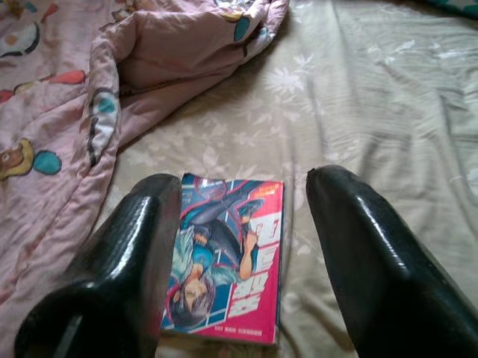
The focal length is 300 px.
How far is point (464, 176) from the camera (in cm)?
44.9
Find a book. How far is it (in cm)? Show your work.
Location: (228, 258)
Opposite edges: (217, 339), (235, 179)
Size in the image = √((235 − 217)² + (339 − 179)²) = 161 px
Physical size ≈ 21.3 cm
Distance = focal length × physical size / size in the image = 300 × 21.3 / 161 = 39.7 cm
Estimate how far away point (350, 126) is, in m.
0.529
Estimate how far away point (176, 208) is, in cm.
9.9
